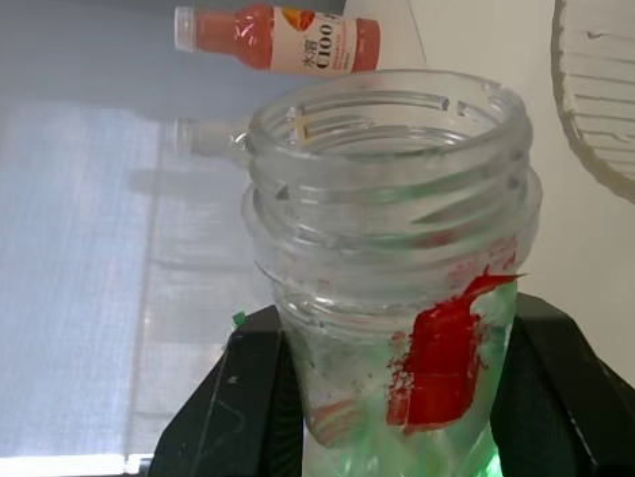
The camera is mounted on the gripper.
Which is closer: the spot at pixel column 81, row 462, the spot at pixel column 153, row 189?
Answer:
spot at pixel column 81, row 462
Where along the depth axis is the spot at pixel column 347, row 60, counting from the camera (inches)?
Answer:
21
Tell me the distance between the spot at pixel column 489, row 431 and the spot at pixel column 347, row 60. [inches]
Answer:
19
